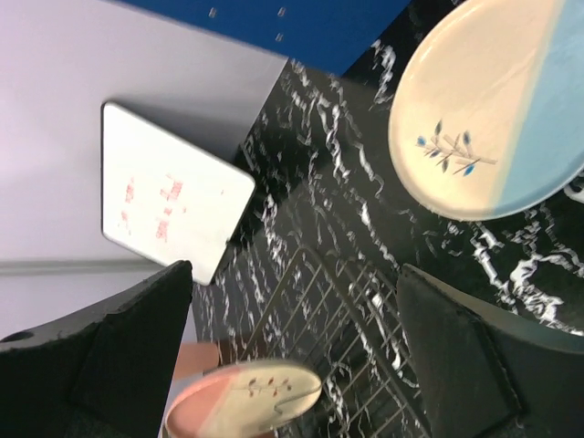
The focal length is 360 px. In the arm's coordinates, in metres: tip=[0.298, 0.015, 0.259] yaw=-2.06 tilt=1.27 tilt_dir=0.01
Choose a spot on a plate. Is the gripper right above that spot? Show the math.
Plate: pixel (487, 128)
Where the gripper would land: (553, 265)
Error right in the picture: about -0.039 m
Error up in the picture: about 0.126 m
Picture right, in the arm's axes = (cos(yaw), sin(yaw)) = (cos(-2.06), sin(-2.06)) = (-0.470, -0.883)
Picture up, in the arm's axes = (-sin(yaw), cos(yaw)) = (0.883, -0.470)
Move = error right * picture right + error up * picture up = -0.039 * (-0.470, -0.883) + 0.126 * (0.883, -0.470) = (0.130, -0.025) m
New position = tip + move = (0.298, 0.015) + (0.130, -0.025) = (0.428, -0.010) m
Length of the move = sqrt(0.130^2 + (-0.025)^2) = 0.132 m
Lined up (within 0.02 m)? 0.132 >= 0.02, so no
